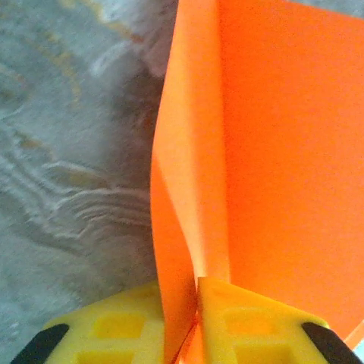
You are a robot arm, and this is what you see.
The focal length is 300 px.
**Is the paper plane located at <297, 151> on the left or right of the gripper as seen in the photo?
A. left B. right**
B.

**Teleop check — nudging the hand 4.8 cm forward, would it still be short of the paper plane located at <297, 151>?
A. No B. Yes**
A.

